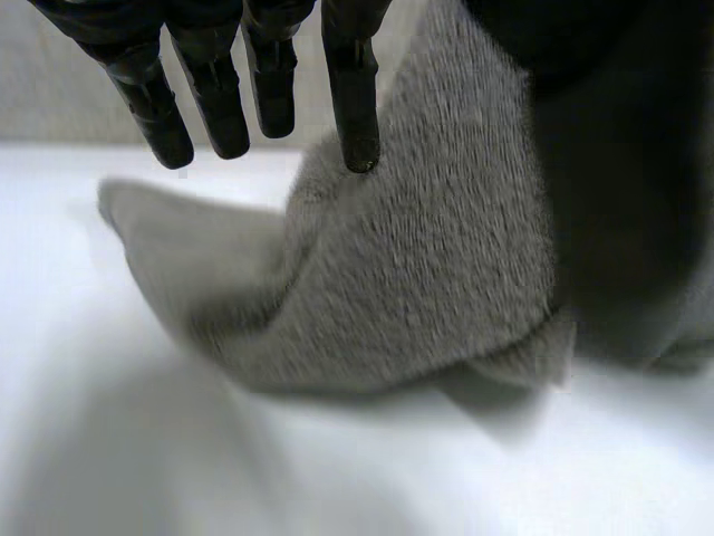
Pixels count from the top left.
What's the spatial distance between the spot at pixel <22, 185> and the spot at pixel <100, 105>, in cm? No need to be exact. Format: JSON
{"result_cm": 23}

Which is the closer of the two, the spot at pixel <133, 121> or the spot at pixel <22, 185>? Format: JSON
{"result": "spot at pixel <22, 185>"}

Compared with the spot at pixel <77, 141>, is the spot at pixel <405, 24> farther from the camera? Format: JSON
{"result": true}

how far away is the spot at pixel <299, 63> from the camera in this shot
Use cm. No need to be exact. Format: JSON
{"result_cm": 71}

Where along the depth axis is the spot at pixel <100, 105>, counting from the camera, in cm? No need to be exact. Format: JSON
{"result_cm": 60}

